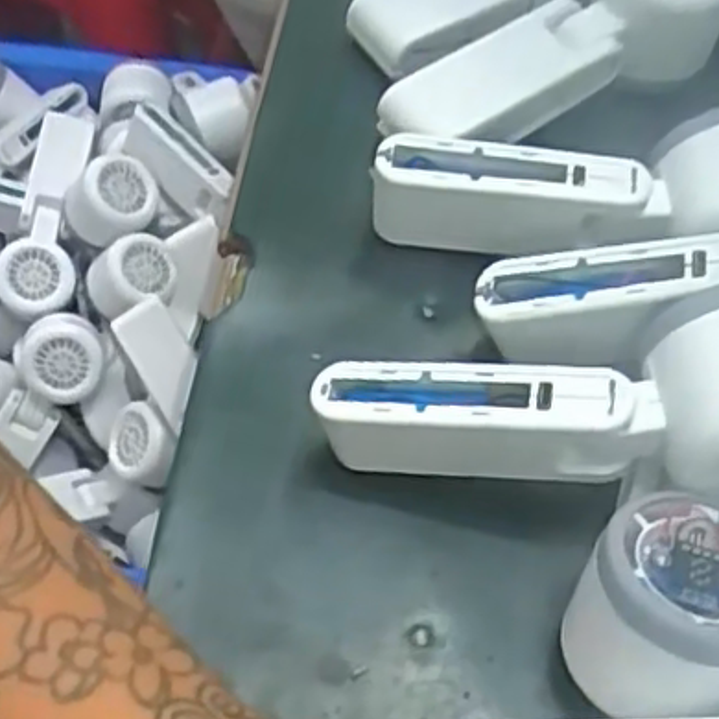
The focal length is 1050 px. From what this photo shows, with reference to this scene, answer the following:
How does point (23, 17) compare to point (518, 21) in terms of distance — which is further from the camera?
point (23, 17)

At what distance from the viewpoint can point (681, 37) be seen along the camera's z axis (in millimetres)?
460

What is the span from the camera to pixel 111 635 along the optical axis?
253 mm

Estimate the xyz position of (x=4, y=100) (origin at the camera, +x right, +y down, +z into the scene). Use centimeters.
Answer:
(-31.2, -22.7, 93.7)

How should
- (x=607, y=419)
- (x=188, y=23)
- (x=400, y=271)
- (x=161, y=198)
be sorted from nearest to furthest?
(x=607, y=419) < (x=400, y=271) < (x=161, y=198) < (x=188, y=23)

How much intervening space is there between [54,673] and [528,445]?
0.160 metres

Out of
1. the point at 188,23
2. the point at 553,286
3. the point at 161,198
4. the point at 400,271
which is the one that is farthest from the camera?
the point at 188,23

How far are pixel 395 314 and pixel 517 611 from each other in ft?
0.413

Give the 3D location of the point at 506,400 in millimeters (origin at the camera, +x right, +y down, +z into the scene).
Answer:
(46, 13, 327)

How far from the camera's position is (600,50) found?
44.9 cm

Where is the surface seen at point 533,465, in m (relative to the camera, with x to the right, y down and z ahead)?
(0.057, 0.035, 0.343)

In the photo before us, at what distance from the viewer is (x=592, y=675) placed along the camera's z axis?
0.326 m

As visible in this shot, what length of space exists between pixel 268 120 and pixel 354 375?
0.598 ft

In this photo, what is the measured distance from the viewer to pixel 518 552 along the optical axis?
1.183 ft

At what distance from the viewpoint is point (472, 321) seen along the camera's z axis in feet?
1.296

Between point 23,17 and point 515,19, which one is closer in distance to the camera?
point 515,19

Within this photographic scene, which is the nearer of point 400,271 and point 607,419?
point 607,419

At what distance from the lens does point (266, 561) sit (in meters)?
0.350

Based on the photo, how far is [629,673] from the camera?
320 mm

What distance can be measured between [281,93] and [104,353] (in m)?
0.330

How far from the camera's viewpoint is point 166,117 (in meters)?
0.784

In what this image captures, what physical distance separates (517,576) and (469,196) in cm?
14.2

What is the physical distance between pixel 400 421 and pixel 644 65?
0.230m
